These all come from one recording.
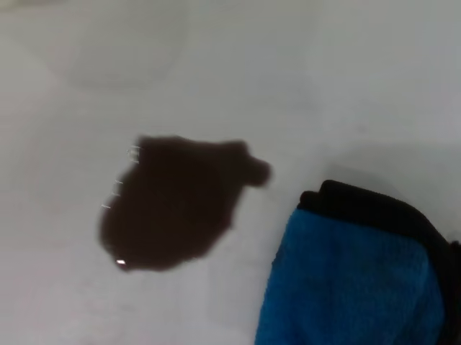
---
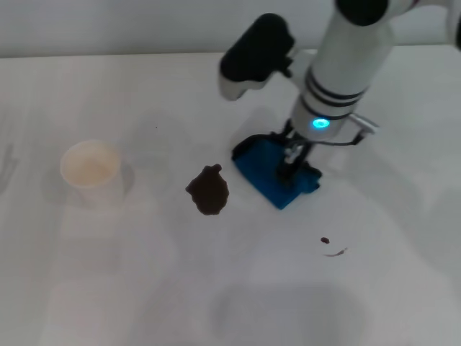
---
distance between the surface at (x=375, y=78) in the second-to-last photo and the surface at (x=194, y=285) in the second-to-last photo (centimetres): 13
